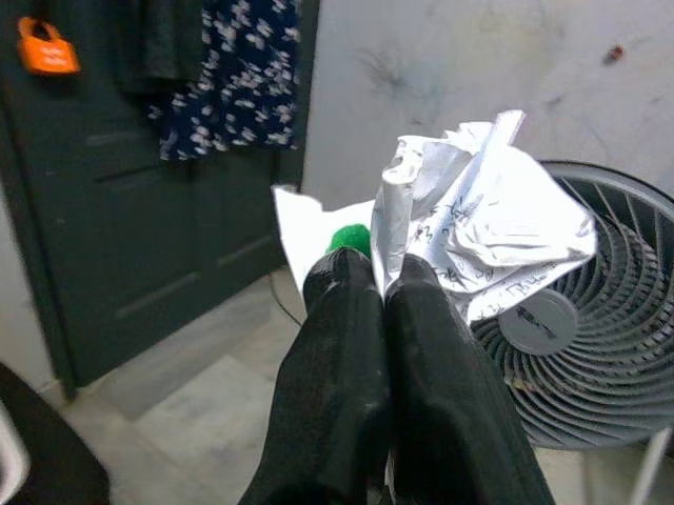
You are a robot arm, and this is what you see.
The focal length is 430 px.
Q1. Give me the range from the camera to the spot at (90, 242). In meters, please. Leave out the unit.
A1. 0.861

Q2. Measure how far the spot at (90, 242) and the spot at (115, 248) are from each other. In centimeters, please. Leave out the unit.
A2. 5.6

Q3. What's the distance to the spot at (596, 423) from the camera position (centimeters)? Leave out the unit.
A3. 37.5

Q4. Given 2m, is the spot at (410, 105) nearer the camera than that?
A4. yep

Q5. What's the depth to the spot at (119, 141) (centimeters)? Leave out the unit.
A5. 83.7

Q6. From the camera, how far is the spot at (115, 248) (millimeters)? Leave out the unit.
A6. 908

